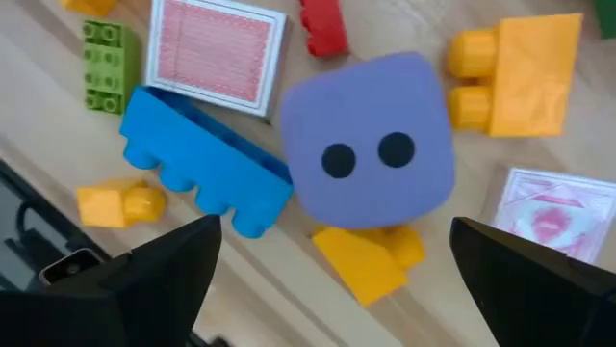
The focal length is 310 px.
Placing cropped thumbnails of the yellow plastic block near (516, 56) and the purple foam die near (367, 129) side by side in their original left-to-right order, which would be at the left end, the purple foam die near (367, 129) or the yellow plastic block near (516, 56)?
A) the purple foam die B) the yellow plastic block
=> A) the purple foam die
If the image is rotated 180 degrees, which side of the yellow plastic block near (516, 56) does the long blue studded block near (208, 158) end up on: right or left?
A) left B) right
=> B) right
If you cut out the purple foam die near (367, 129) and the long blue studded block near (208, 158) and pasted them in a row keeping their left-to-right order, which would be leftmost, the purple foam die near (367, 129) or the long blue studded block near (208, 158)?
A) the long blue studded block B) the purple foam die
=> A) the long blue studded block
If a fog effect that thickens with distance were added to this image, which of the purple foam die near (367, 129) or the long blue studded block near (208, 158) would stay more clearly visible?
A) the purple foam die B) the long blue studded block
=> A) the purple foam die
If both were the same real size, which would look smaller in the photo: the long blue studded block near (208, 158) or the purple foam die near (367, 129)?
A) the purple foam die B) the long blue studded block
=> B) the long blue studded block
